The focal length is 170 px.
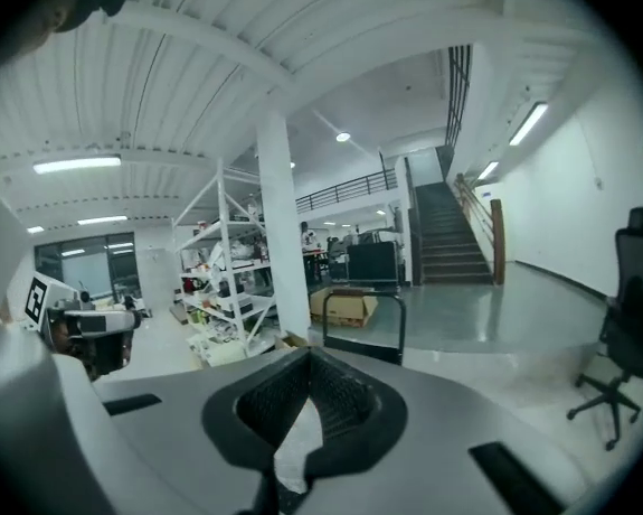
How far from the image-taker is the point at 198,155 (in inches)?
83.67

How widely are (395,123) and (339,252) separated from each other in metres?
5.438

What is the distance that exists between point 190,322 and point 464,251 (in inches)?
203.77

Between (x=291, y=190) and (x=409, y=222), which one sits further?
(x=409, y=222)

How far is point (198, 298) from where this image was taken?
2.149 meters

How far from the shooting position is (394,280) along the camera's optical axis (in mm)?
2500

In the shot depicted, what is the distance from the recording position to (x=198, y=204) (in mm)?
1669

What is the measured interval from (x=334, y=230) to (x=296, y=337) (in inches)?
310.67

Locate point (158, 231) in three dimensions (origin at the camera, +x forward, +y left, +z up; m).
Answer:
(4.116, 5.256, 0.929)

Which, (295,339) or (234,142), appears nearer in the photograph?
(295,339)

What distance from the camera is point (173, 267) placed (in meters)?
4.350

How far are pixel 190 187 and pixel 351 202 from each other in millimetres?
5972

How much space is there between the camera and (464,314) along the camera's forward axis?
1.432 m

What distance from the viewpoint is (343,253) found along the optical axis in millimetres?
3604

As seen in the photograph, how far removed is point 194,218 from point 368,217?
724.9cm

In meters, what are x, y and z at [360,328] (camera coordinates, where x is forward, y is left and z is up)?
(1.566, -0.390, -0.694)

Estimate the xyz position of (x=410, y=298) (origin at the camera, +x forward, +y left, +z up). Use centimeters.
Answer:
(217.3, -124.5, -55.4)

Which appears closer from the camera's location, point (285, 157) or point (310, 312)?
point (285, 157)

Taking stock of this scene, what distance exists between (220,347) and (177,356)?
1.283 meters

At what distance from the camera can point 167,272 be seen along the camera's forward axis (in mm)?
4131

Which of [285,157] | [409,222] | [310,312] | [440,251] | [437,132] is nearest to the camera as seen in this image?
[285,157]

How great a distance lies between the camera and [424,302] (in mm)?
1929

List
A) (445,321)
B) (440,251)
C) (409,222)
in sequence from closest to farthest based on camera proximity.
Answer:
(445,321) < (409,222) < (440,251)
